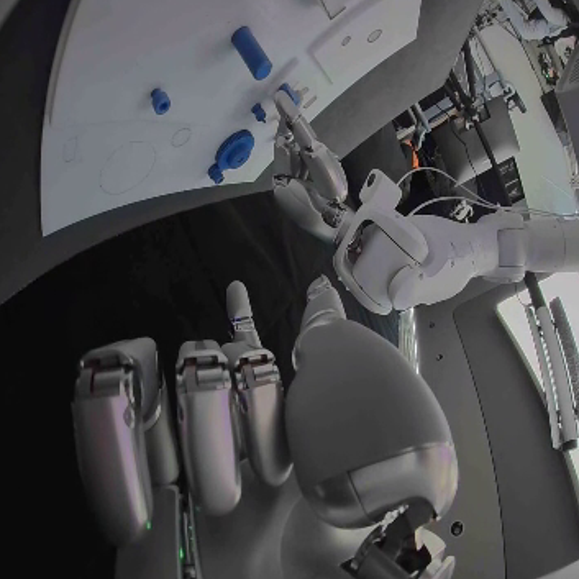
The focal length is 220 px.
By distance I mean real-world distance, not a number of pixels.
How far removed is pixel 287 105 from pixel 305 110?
0.415 feet

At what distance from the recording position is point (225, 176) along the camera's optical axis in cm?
35.9

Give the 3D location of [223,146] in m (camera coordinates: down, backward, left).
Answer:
(-0.156, -0.273, 0.089)

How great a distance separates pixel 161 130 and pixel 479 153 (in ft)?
5.793

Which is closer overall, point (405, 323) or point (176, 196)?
point (176, 196)

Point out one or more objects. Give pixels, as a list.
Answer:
- board [161, 25]

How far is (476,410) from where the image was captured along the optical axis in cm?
115.6

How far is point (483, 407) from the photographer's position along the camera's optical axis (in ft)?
3.719

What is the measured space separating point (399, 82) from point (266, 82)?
15.47 inches

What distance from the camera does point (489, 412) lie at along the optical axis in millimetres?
1075

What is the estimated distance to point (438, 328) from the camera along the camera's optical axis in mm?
1998

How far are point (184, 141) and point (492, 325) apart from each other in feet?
8.092

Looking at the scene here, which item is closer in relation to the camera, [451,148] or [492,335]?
[451,148]

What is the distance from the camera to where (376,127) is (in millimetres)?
650

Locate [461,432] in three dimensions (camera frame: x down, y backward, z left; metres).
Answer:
(0.793, -1.134, -1.236)

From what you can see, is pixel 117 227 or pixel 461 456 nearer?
pixel 117 227

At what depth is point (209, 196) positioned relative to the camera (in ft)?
1.274

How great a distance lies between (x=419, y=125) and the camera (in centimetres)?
126.1
